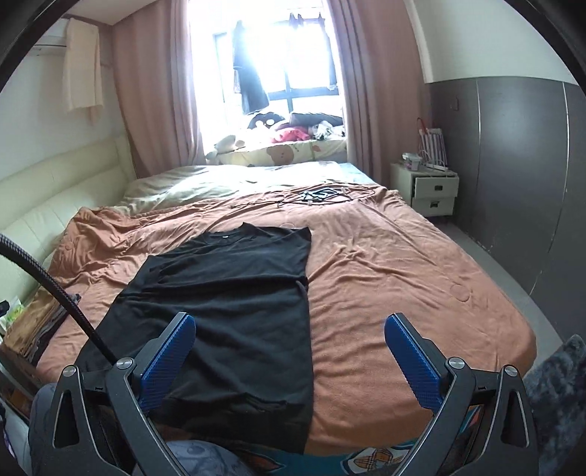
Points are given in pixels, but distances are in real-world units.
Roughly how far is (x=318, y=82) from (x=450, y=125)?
1254 mm

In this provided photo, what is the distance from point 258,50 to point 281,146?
1033 mm

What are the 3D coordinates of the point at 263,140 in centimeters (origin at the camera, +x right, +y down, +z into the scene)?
(-26.2, -87.4, 194.3)

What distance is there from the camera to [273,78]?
1832 mm

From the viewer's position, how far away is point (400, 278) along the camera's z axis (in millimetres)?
489

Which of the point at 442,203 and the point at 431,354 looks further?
the point at 442,203

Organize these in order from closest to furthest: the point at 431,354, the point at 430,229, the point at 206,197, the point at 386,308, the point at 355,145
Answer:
the point at 431,354 < the point at 386,308 < the point at 430,229 < the point at 206,197 < the point at 355,145

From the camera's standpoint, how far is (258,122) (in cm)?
209.4

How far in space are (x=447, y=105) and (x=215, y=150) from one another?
189.1 centimetres

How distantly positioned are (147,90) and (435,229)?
6.641ft

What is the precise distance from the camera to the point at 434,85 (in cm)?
132.6

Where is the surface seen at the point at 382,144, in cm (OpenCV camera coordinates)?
(73.0, -76.3, 169.2)

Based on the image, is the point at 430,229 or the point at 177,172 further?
the point at 177,172

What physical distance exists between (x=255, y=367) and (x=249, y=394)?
5.0 centimetres

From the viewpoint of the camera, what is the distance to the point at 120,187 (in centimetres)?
144.0

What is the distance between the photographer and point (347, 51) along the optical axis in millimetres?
1317

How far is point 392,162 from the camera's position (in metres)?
1.735

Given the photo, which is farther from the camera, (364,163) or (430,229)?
(364,163)

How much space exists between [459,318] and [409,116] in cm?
182.9

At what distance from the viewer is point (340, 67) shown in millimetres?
1387

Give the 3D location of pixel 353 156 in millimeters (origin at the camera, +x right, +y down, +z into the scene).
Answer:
(483, -649, 1736)

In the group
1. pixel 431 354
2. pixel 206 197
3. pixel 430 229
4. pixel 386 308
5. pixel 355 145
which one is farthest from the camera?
pixel 355 145

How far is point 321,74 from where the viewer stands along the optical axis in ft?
5.917
